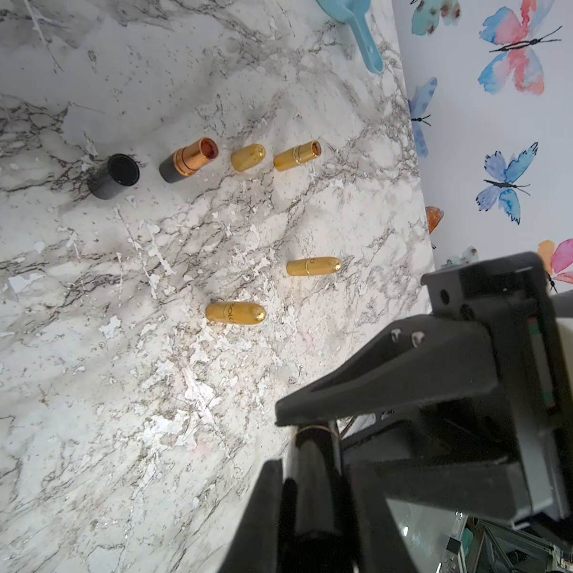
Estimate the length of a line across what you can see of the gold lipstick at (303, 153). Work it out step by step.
Physical size ~ 5.7 cm
Edge pixels: (274, 164), (321, 148)
Size in the image = sqrt((321 - 274)**2 + (164 - 148)**2) = 50 px
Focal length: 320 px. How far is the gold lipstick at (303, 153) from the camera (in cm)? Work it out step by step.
Depth = focal length * physical size / size in the image = 320 * 5.7 / 50 = 36.5 cm
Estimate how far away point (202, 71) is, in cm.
30.4
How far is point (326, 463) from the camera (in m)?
0.088
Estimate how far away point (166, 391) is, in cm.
27.8
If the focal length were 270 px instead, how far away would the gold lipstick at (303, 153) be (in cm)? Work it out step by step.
Depth = focal length * physical size / size in the image = 270 * 5.7 / 50 = 30.8 cm
